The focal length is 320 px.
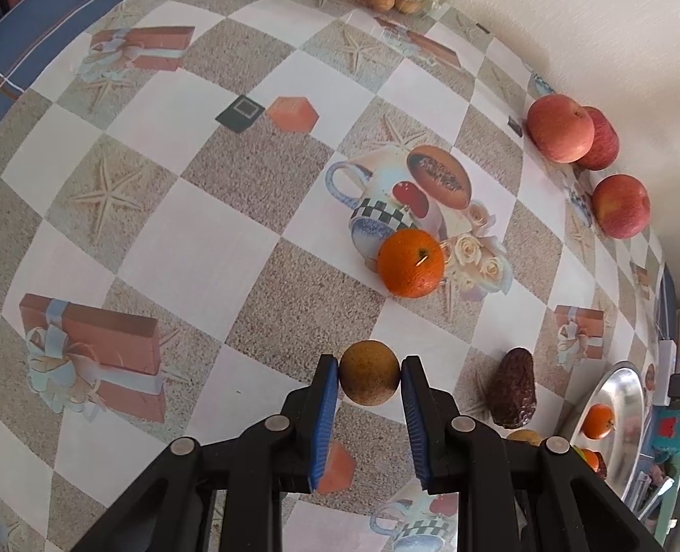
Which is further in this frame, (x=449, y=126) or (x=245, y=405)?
(x=449, y=126)

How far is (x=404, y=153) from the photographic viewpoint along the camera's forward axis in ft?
0.626

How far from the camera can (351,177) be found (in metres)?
0.176

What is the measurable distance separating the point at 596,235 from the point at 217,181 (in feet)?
1.191

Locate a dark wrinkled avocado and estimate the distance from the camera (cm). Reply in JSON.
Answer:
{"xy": [515, 394], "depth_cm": 15.8}

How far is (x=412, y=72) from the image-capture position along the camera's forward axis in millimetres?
208

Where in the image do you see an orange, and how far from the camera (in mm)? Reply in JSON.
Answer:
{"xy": [411, 262], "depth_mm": 150}

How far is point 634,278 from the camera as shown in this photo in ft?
0.983

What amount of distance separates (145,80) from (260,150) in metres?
0.099

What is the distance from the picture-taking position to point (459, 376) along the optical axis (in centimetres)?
17.9

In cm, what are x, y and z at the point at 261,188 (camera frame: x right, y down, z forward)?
(-4.2, -4.7, 16.1)

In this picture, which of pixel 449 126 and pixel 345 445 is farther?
pixel 449 126

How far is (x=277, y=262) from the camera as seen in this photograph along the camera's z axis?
6.18 inches

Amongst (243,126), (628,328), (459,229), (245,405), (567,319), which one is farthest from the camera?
(628,328)

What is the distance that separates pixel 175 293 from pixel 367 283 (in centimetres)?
10.1

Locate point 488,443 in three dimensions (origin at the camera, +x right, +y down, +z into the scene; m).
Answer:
(0.035, 0.041, 0.063)

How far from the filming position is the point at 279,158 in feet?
0.541

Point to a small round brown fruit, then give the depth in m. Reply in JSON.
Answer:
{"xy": [368, 372], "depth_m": 0.113}

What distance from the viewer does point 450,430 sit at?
0.070m

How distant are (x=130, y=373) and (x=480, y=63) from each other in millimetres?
393
